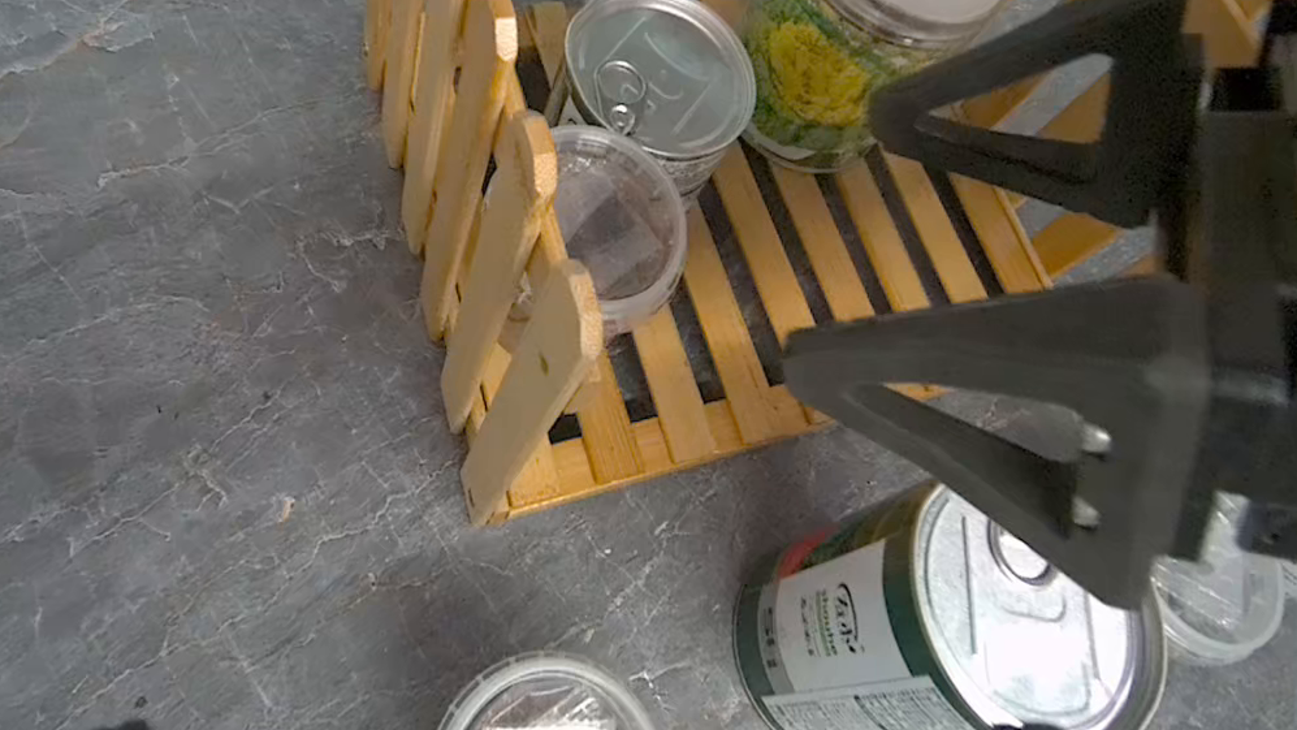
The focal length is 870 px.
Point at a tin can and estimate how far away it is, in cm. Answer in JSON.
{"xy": [912, 635], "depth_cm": 22.6}
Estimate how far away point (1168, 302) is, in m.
0.148
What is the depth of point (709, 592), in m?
0.333
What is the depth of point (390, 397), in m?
0.335
